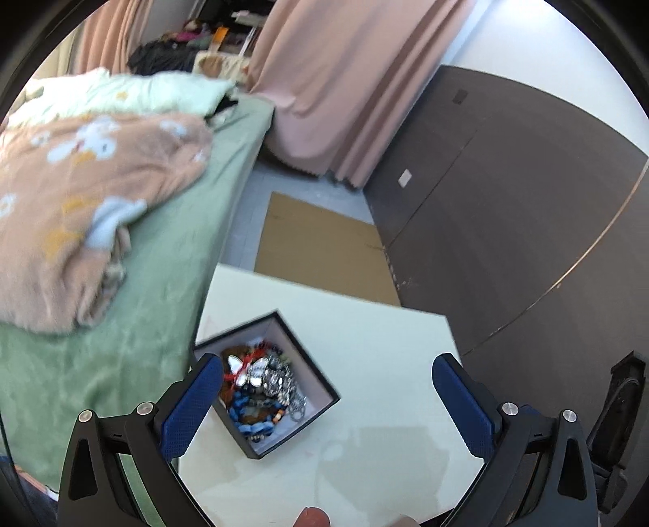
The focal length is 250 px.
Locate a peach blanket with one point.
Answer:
[81,203]

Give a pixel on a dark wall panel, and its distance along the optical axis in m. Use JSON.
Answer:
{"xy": [507, 227], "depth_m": 0.681}

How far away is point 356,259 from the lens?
1.245 meters

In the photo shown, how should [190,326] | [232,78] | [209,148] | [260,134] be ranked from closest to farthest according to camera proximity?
[190,326]
[209,148]
[260,134]
[232,78]

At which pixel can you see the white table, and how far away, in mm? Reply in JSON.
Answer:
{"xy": [377, 345], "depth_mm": 369}

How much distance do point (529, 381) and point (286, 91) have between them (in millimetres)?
1758

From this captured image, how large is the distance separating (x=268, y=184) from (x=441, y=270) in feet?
3.456

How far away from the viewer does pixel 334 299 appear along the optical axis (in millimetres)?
391

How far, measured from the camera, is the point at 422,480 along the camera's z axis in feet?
0.803

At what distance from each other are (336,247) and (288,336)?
3.337 ft

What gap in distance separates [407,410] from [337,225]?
1176mm

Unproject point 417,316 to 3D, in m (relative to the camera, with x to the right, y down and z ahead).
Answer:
(0.171, 0.065, 0.447)

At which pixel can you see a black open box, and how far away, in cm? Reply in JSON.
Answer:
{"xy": [321, 387], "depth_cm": 24.4}

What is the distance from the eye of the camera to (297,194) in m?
1.416

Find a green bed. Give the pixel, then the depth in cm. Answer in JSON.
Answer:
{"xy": [170, 264], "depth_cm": 30.2}

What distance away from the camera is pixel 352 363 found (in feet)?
1.090

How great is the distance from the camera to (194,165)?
432 millimetres

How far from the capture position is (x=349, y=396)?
0.296 m

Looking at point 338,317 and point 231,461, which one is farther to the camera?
point 338,317

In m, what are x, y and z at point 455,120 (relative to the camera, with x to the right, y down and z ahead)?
(0.661, -0.833, 0.960)

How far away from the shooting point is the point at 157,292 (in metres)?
0.268

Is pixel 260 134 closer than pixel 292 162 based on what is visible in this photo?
Yes
